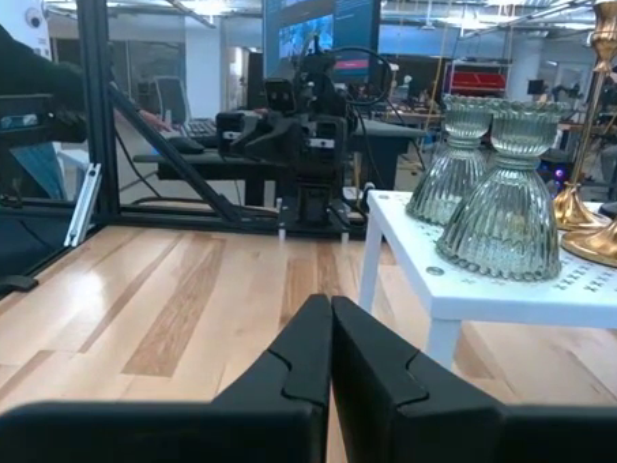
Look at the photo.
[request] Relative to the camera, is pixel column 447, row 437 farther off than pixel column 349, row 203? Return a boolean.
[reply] false
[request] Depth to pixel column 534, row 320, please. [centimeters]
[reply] About 22.0 centimeters from the camera.
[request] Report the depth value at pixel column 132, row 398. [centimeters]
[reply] About 35.1 centimeters from the camera.
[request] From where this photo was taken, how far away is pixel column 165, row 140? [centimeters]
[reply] Somewhere near 72.5 centimeters.
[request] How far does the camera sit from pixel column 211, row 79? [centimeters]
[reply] Somewhere near 413.6 centimeters.
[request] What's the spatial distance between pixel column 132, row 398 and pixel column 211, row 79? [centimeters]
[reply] The distance is about 416.3 centimeters.
